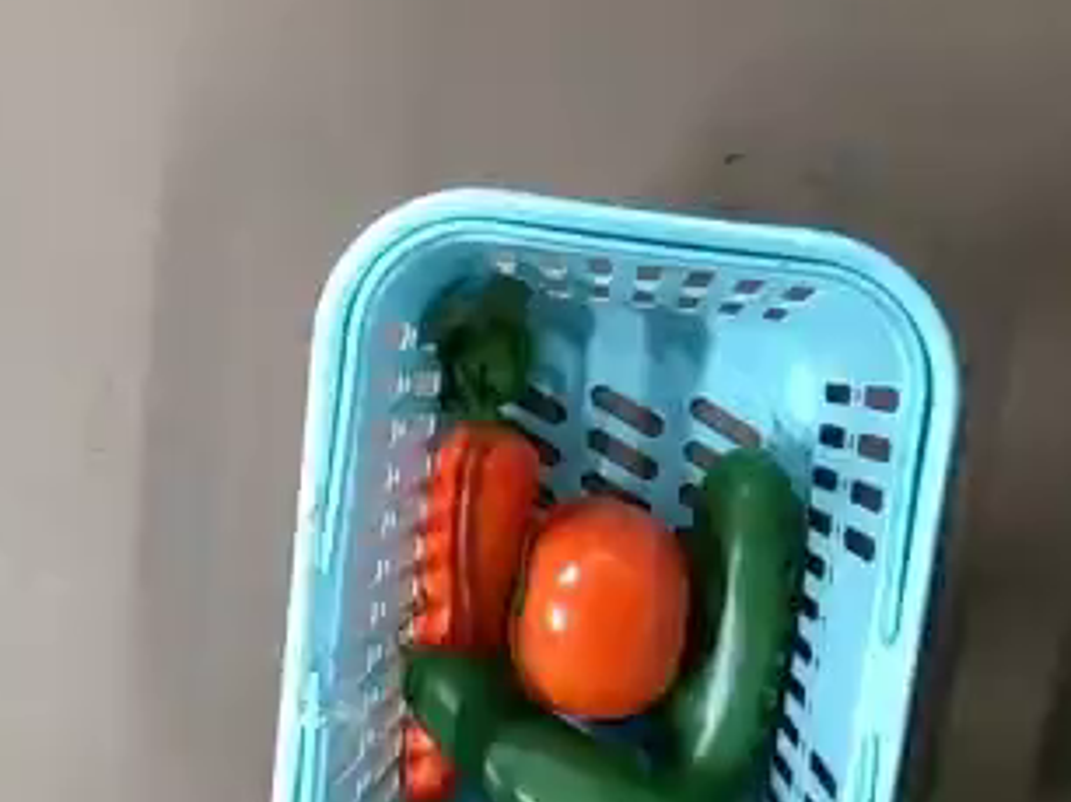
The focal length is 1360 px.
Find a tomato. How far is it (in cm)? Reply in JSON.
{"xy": [600, 611], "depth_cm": 50.2}
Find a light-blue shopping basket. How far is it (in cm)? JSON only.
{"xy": [876, 796], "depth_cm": 43.9}
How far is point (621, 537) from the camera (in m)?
0.508
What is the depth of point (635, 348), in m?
0.559
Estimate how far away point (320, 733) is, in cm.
43.8
